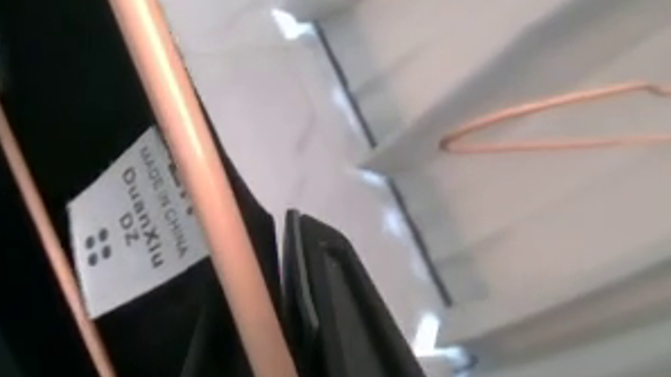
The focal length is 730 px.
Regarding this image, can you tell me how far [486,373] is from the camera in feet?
4.898

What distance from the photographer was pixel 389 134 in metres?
1.643

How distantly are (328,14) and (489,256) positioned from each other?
0.635m

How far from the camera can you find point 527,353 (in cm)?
144.1

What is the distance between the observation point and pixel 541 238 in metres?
1.437

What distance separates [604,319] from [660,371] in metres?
0.125

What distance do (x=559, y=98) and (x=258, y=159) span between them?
55.5 cm

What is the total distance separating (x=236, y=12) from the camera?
1610 mm

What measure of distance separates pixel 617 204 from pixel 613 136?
113 millimetres

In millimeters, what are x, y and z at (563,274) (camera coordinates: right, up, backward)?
(409, -160, -1409)

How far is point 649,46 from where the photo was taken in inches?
48.51

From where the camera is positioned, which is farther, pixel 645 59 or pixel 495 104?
pixel 495 104

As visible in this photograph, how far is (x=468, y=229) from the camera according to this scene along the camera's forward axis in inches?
61.05

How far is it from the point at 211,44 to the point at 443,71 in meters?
0.471

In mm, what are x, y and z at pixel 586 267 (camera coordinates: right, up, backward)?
(438, -144, -1381)

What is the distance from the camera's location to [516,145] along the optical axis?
145.0 cm

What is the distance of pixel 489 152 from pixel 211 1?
0.655 metres

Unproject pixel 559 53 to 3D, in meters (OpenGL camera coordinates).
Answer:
(0.367, 0.224, -1.332)

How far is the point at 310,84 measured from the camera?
165.4 cm
